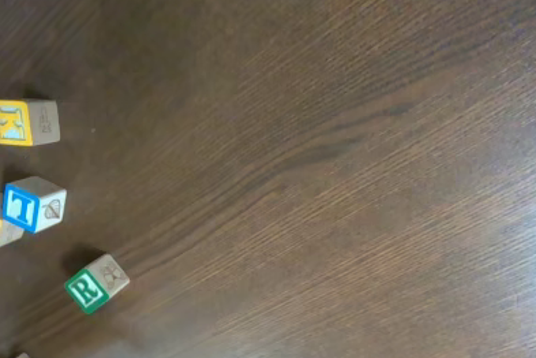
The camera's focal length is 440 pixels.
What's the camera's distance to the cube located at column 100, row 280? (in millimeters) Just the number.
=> 339
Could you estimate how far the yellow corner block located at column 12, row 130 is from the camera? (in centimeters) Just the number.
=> 31.0
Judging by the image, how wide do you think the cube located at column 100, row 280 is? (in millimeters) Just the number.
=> 30
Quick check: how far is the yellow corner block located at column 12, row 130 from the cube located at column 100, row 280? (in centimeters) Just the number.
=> 12.4
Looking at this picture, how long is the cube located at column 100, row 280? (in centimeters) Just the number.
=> 4.3
